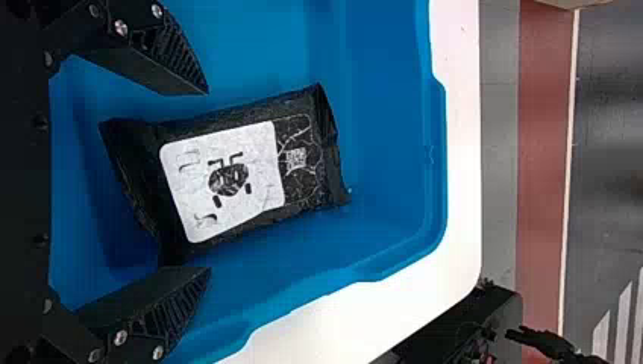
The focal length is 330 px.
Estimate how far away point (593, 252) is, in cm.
332.8
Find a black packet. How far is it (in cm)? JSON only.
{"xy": [226, 170], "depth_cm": 18.8}
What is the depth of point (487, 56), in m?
1.76
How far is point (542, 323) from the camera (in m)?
2.70
